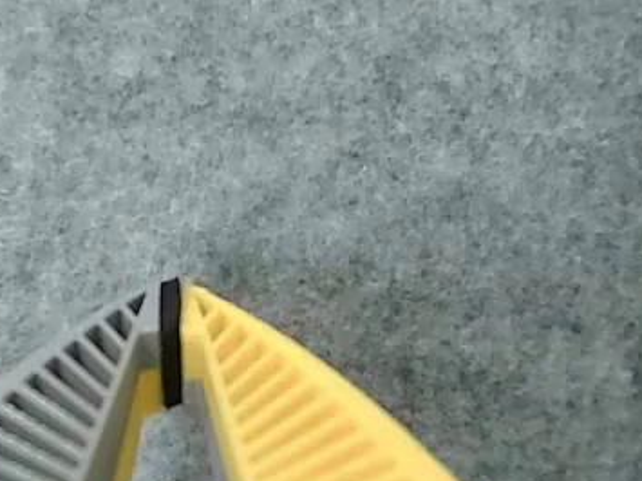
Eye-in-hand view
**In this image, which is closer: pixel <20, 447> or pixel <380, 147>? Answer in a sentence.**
Out of pixel <20, 447> and pixel <380, 147>, closest to the camera is pixel <20, 447>.

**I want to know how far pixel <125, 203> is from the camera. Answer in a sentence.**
The camera sees pixel <125, 203> at a depth of 13.4 centimeters.

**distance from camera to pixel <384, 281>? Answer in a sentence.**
The distance from the camera to pixel <384, 281> is 13.6 centimeters.

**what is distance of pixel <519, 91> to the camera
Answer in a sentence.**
In this image, the depth of pixel <519, 91> is roughly 13.7 centimeters.

